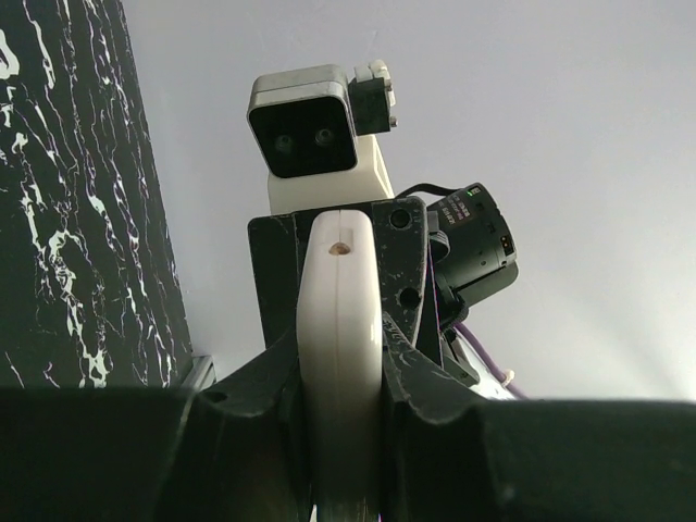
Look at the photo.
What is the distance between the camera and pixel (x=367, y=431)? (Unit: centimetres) I'd estimate 8.6 cm.
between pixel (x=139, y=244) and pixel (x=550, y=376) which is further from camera That would be pixel (x=550, y=376).
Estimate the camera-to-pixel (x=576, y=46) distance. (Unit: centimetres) Roughly 64.6 cm.
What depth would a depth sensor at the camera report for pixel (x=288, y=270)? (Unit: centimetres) It's roughly 17.3 cm from the lens.
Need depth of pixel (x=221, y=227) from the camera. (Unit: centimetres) Approximately 66.7 cm.
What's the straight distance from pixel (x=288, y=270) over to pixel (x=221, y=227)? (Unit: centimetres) About 52.9 cm apart.
